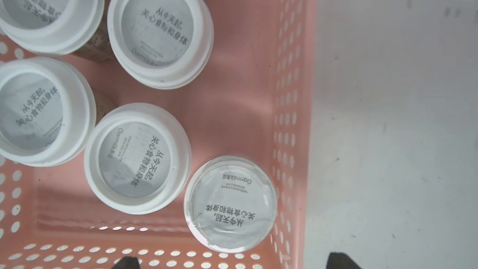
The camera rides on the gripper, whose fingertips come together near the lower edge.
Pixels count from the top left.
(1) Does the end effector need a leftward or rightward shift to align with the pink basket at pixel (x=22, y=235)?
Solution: Left.
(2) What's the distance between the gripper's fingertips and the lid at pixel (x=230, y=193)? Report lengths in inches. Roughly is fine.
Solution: 3 in.
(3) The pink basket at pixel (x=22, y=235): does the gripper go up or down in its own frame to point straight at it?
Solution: Down.
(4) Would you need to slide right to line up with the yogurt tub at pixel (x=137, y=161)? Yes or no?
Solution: No.
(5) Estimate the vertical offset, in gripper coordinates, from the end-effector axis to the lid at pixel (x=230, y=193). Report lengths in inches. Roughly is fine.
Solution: Down by 1 in.
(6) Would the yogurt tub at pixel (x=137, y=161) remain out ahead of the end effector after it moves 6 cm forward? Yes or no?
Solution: Yes.
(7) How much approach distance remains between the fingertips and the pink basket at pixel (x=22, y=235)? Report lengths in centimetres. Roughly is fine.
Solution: 9 cm.
